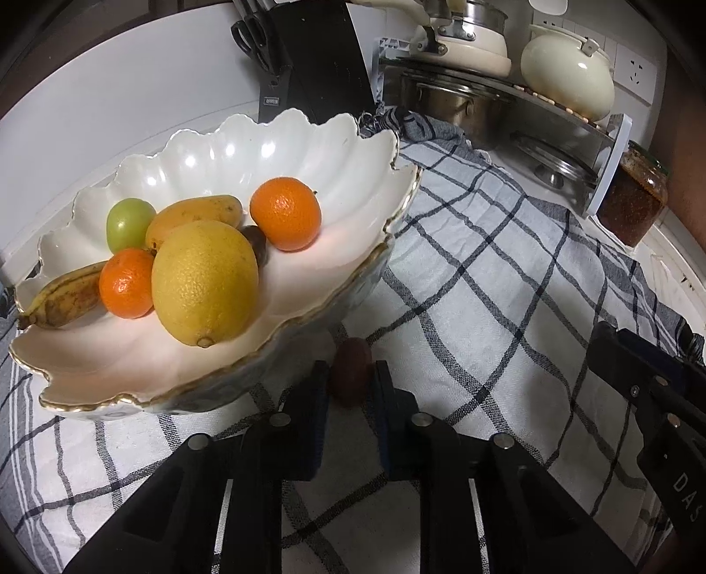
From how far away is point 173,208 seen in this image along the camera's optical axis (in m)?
0.150

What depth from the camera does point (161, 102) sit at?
230 mm

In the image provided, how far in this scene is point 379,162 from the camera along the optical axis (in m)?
0.158

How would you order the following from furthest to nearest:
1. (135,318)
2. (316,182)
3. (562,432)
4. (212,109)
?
(212,109) > (316,182) > (135,318) > (562,432)

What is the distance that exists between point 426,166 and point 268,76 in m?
0.240

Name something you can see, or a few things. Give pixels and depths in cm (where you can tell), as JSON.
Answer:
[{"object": "lemon", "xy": [205, 283], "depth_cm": 9.7}, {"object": "banana", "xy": [62, 298]}]

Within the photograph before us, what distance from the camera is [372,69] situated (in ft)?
1.103

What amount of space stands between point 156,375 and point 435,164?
345mm

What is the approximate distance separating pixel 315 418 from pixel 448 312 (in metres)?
0.106

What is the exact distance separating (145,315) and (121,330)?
0.070 ft

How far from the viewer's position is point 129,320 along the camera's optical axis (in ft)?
0.439

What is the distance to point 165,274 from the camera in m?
0.096

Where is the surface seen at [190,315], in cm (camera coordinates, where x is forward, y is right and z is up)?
(9.6, -6.5, -0.6)

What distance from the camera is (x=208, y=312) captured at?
3.89 inches

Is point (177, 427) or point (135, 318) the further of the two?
point (135, 318)

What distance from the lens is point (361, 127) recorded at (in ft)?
1.084

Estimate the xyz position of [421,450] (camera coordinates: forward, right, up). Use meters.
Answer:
(0.069, 0.021, -0.044)
